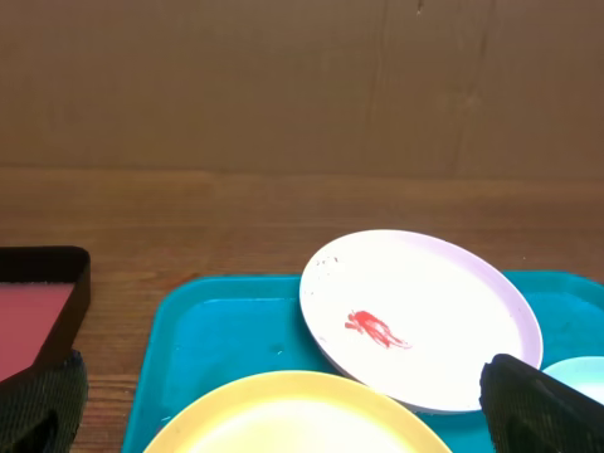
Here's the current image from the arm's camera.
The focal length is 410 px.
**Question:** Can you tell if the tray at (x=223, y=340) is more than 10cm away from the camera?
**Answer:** yes

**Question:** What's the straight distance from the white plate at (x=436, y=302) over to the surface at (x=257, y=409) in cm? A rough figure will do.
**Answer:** 18cm

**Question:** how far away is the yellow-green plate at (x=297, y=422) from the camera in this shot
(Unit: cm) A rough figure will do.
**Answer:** 26cm

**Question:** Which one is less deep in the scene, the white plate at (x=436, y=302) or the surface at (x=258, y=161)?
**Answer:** the white plate at (x=436, y=302)

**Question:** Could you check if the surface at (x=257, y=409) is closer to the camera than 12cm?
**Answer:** no

